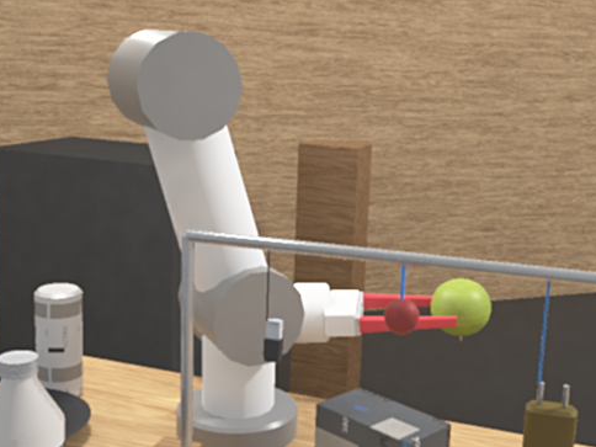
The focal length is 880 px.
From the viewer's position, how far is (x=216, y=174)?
0.89 meters

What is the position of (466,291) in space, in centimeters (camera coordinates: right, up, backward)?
(20.7, -8.4, -107.8)

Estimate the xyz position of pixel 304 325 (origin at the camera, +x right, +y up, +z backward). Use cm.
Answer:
(0.9, -12.7, -109.6)

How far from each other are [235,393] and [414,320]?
34.0 centimetres

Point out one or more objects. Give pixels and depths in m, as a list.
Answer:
- plug [273,341]: 0.719 m
- can [59,338]: 1.064 m
- ball [402,315]: 0.671 m

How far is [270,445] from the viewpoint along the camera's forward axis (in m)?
0.95

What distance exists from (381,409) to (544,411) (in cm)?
26.7

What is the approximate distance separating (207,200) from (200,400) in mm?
250

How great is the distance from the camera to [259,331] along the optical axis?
0.93 metres

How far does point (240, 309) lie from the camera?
3.006 ft

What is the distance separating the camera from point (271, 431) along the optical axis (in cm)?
94.9

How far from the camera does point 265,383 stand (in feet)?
3.19

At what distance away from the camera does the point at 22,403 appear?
712mm

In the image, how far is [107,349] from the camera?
2.65 metres
